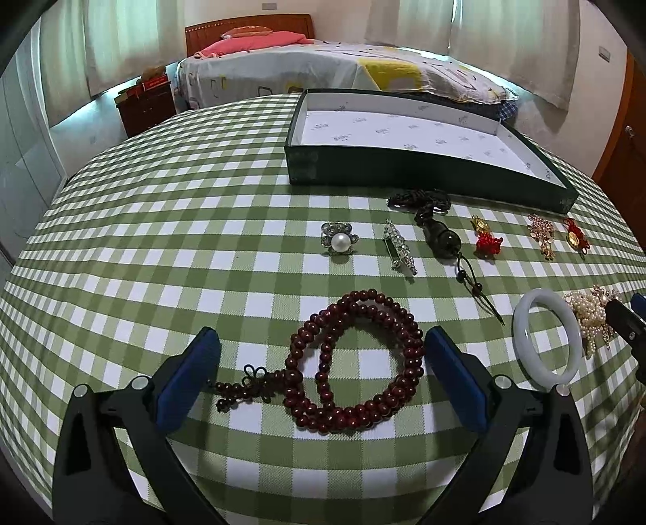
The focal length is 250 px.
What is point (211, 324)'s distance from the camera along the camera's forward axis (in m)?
0.117

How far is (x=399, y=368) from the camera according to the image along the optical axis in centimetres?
10.5

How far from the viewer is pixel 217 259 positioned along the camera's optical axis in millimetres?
145

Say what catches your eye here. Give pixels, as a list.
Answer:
- bead bracelet [355, 364]

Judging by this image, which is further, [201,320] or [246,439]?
[201,320]

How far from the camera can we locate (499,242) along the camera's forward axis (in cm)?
13.9

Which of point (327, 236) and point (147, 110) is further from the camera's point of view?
point (147, 110)

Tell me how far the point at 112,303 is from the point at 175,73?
2.330m

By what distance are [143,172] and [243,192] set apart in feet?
0.542

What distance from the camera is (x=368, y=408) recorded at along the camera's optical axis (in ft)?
0.293

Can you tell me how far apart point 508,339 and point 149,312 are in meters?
0.210

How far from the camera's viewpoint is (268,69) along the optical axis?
1.984 feet

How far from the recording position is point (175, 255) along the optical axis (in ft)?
0.481

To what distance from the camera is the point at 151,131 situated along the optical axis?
331 mm

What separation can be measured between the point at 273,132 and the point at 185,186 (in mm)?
129

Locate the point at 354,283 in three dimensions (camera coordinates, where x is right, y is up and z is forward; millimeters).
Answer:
(17, -12, 135)

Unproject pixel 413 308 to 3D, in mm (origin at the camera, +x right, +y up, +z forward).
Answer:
(48, -25, 125)

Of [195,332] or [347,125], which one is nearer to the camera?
[195,332]
